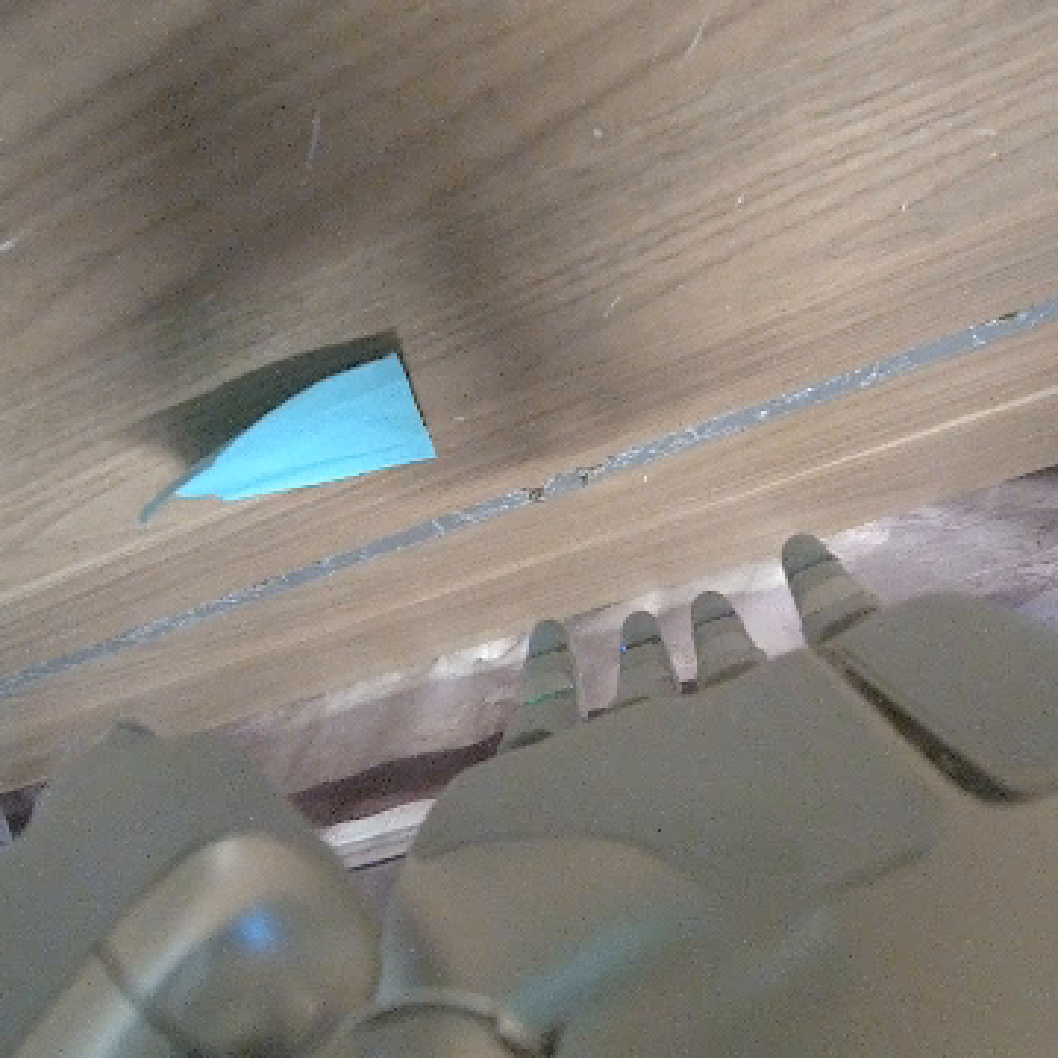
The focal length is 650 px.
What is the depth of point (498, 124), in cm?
13.0
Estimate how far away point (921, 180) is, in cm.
17.6
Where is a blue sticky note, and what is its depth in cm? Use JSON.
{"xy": [345, 430], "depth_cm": 20.9}
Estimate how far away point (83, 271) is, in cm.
13.6
